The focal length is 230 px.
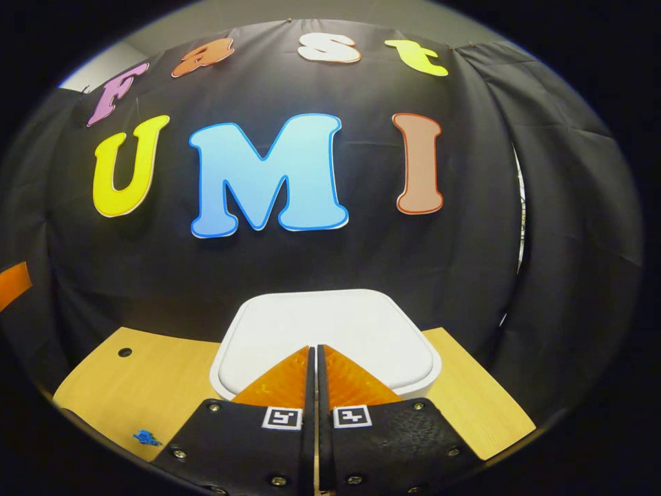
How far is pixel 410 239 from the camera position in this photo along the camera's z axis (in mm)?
523

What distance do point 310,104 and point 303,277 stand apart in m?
0.461

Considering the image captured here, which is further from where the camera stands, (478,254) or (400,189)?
(478,254)

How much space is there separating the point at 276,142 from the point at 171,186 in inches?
10.69

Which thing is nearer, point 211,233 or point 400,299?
point 211,233

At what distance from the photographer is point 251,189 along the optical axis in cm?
42.7

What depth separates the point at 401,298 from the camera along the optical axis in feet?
1.839

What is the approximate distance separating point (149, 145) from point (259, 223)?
38.3 cm

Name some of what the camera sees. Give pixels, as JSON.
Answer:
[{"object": "white rounded-square plastic bin lid", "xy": [326, 334]}]

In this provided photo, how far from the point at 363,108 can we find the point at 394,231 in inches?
13.81

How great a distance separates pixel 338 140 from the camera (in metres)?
0.433

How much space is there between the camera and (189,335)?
499 millimetres

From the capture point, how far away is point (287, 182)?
0.433m

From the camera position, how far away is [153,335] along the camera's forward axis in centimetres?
47.8

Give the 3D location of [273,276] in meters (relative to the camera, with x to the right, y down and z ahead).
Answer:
(-0.130, 0.073, 0.484)

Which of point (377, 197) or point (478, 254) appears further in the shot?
point (478, 254)

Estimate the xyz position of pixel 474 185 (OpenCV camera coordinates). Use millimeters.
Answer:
(415, -203, 508)

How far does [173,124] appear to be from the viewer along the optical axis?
353 mm
